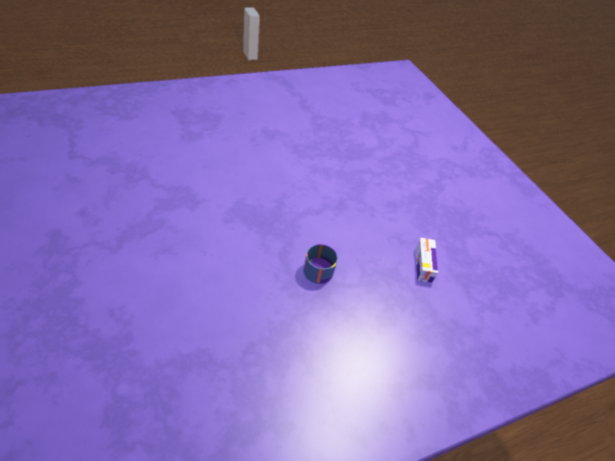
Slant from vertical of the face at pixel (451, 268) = 90 degrees
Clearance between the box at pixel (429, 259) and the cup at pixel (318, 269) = 0.129 m
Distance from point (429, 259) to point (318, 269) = 0.175 m
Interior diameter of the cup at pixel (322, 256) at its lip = 0.044 m
